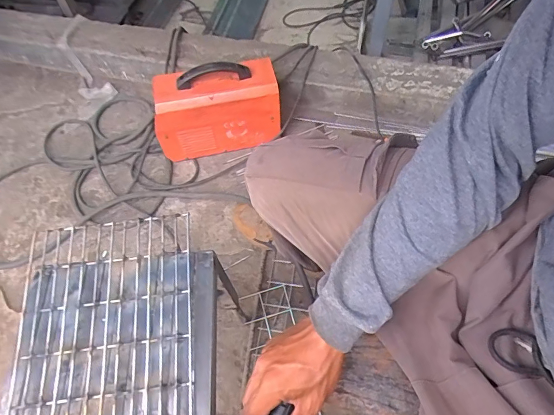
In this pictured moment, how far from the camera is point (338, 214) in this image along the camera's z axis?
1.454ft

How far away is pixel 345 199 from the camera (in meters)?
0.438

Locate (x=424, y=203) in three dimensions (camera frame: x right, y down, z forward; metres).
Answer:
(0.135, -0.004, 0.358)

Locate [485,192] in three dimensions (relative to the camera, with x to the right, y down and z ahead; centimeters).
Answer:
(17.9, -1.3, 33.4)

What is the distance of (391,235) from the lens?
374 millimetres

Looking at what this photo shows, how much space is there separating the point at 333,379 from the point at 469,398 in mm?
123

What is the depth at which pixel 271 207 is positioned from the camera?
47.3cm

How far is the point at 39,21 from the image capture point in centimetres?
123.6

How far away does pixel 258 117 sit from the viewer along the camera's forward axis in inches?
40.48

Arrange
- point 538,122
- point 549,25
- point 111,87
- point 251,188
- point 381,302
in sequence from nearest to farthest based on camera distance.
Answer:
point 549,25 → point 538,122 → point 381,302 → point 251,188 → point 111,87

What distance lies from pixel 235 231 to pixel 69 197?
19.07 inches

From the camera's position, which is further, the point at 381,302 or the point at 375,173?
the point at 375,173

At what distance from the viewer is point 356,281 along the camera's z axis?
1.252 ft

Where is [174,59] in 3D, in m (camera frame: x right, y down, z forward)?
(-0.308, -0.444, 1.171)

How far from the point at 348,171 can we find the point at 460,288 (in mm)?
172

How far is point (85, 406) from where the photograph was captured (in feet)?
1.492

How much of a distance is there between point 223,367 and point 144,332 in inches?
15.55

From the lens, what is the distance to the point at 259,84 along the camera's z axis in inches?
38.29

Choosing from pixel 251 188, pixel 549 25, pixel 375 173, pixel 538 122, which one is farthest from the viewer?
pixel 251 188

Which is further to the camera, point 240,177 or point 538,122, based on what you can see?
point 240,177

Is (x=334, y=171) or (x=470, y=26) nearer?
(x=334, y=171)

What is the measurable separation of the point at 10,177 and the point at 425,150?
116.4cm

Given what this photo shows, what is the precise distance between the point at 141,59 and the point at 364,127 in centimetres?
70.3
